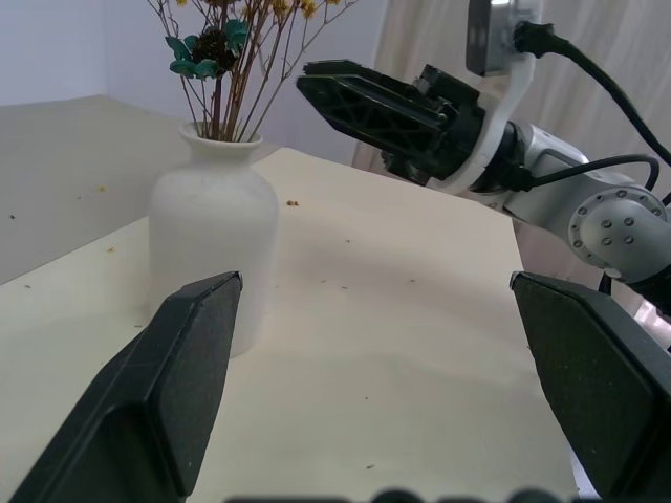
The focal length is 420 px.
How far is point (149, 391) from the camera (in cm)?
5.8
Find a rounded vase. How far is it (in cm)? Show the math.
Location: (215, 236)
Edges: (149, 230), (274, 251)
Apparent span = √((274 − 149)² + (251 − 230)²) = 127 px
Real span ≈ 7.2 cm
Depth = focal length × real span / apparent span = 420 × 7.2 / 127 = 23.8 cm
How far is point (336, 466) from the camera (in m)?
0.222
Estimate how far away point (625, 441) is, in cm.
6.4
